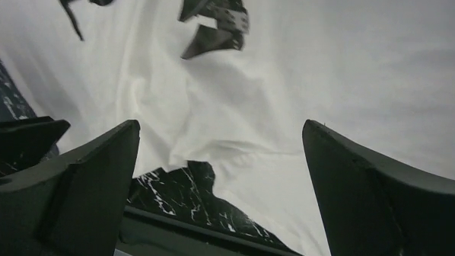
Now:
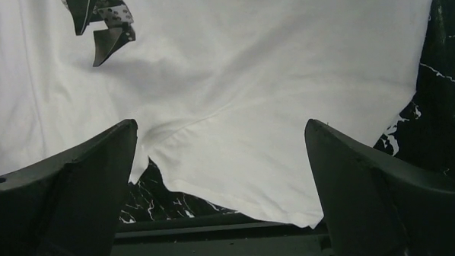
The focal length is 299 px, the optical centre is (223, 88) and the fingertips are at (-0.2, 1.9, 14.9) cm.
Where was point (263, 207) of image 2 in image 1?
[302, 241]
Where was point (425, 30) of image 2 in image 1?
out of view
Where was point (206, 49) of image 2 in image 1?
[310, 89]
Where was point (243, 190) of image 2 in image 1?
[289, 220]
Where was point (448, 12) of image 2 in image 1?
out of view
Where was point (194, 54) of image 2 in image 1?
[295, 88]
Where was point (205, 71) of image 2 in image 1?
[299, 109]
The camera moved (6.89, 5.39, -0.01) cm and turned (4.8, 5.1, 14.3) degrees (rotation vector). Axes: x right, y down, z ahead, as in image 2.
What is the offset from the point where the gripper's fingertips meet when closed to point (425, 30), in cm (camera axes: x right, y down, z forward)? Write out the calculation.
Match in image 1: out of view, so can't triangulate
Depth by eye: about 19.2 cm
Right of the camera: about 13.2 cm
Down from the camera: about -3.8 cm
From the fingertips = (right, down, depth) - fingertips = (13.2, -3.8, 19.2) - (-0.2, 1.9, 14.9) = (13.4, -5.7, 4.3) cm
Between the fingers? no
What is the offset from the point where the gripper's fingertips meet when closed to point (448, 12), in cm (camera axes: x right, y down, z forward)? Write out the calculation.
Match in image 1: out of view, so can't triangulate
Depth by eye: about 18.4 cm
Right of the camera: about 14.1 cm
Down from the camera: about -4.7 cm
From the fingertips = (right, down, depth) - fingertips = (14.1, -4.7, 18.4) - (-0.2, 1.9, 14.9) = (14.3, -6.6, 3.5) cm
Between the fingers? no
